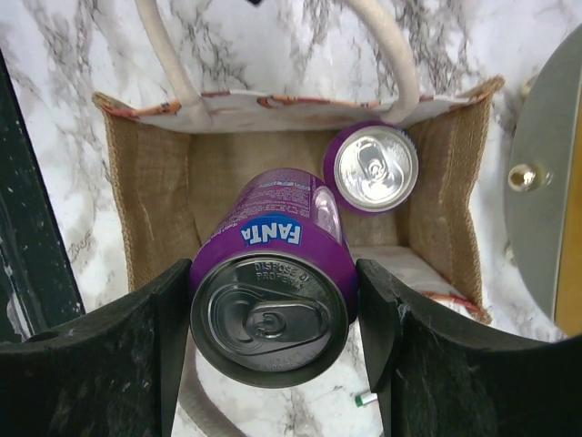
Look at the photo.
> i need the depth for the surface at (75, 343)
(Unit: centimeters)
Roughly 6.6 cm from the viewpoint.
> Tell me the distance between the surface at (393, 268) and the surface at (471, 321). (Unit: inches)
7.0 in or so.
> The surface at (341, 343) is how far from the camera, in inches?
Roughly 4.8 in.
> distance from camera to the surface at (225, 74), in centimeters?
The camera is 33.2 cm from the surface at (225, 74).
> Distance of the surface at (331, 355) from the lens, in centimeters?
The surface at (331, 355) sits about 12.3 cm away.
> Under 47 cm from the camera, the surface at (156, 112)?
Yes.
